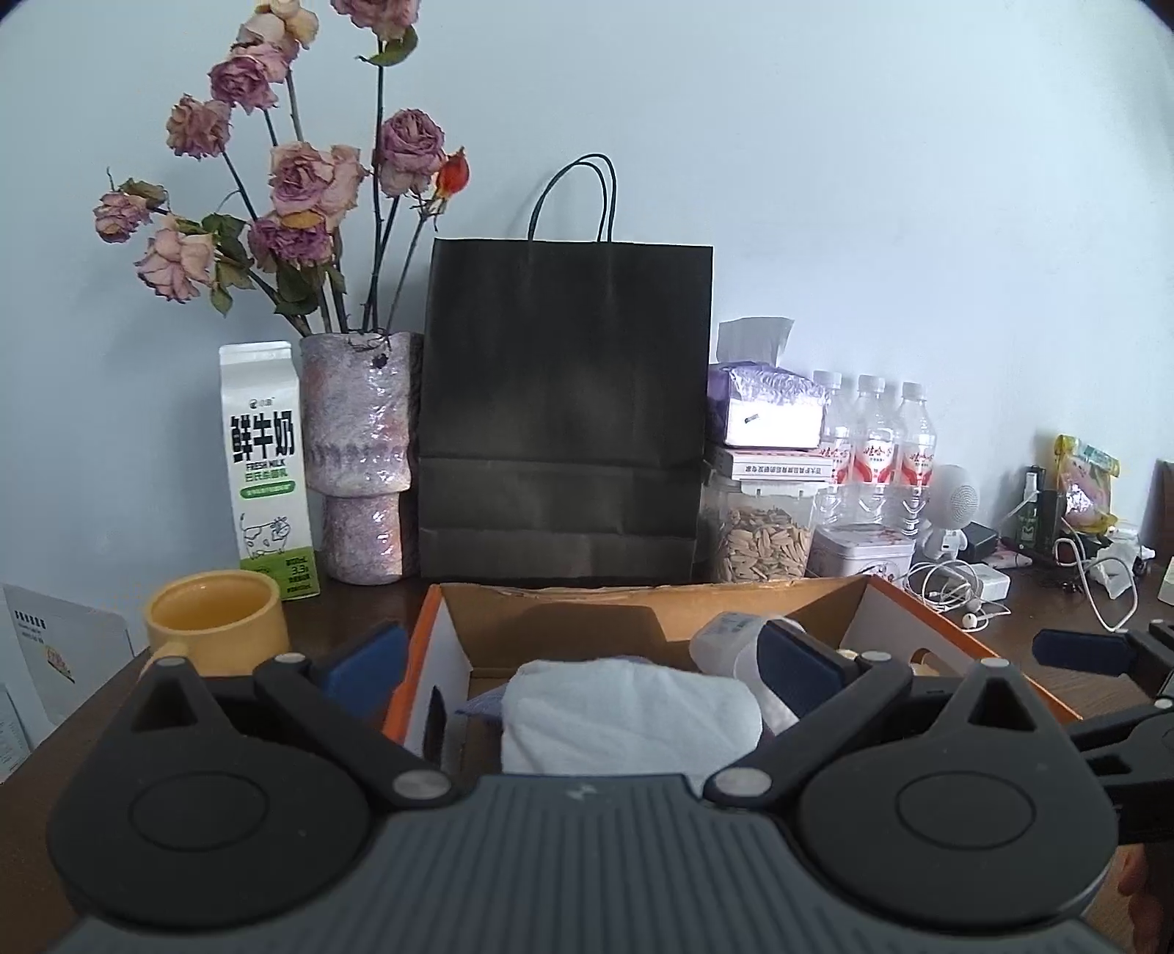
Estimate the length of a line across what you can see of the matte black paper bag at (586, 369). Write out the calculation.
True size ≈ 24.7 cm
Edges: (424, 363), (706, 375)
Size in pixels = √((706 - 424)² + (375 - 363)²) = 282 px
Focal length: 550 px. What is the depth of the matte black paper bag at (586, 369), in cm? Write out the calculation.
Depth = focal length × true size / size in pixels = 550 × 24.7 / 282 = 48.2 cm
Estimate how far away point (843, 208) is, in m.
0.53
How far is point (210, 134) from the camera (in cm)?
32.3
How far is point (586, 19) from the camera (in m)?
0.46
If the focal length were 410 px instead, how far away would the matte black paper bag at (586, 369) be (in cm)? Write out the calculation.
Depth = focal length × true size / size in pixels = 410 × 24.7 / 282 = 35.9 cm
